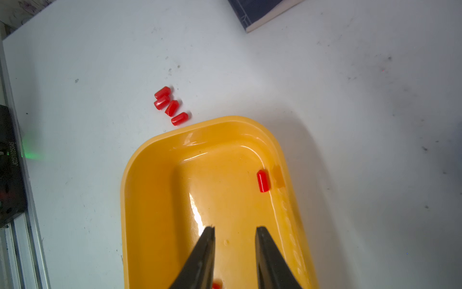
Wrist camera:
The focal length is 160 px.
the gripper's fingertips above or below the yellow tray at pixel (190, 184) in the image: Below.
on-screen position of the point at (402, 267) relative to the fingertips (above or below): Below.
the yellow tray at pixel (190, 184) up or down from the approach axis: Down.
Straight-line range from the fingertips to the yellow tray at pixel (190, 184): 0.13 m.
